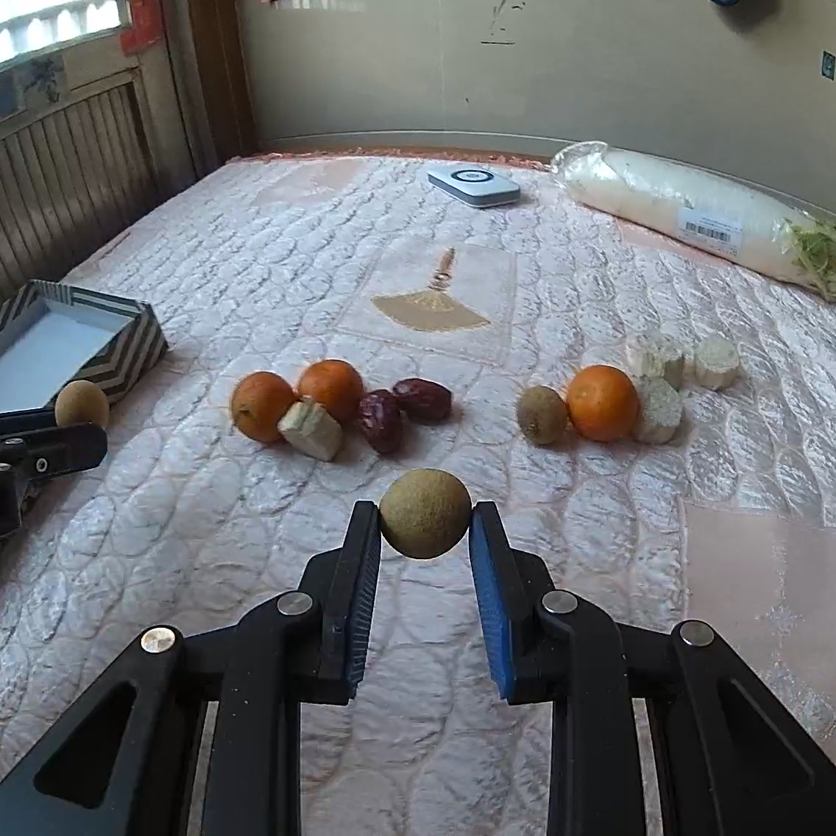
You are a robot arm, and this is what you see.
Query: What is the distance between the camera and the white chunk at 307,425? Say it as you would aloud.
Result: nineteen centimetres
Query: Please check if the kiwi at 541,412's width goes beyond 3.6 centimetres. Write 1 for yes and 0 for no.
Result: 0
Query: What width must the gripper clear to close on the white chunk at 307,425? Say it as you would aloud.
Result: three centimetres
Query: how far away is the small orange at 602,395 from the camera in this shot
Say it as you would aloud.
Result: eighteen centimetres
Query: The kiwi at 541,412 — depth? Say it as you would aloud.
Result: nineteen centimetres
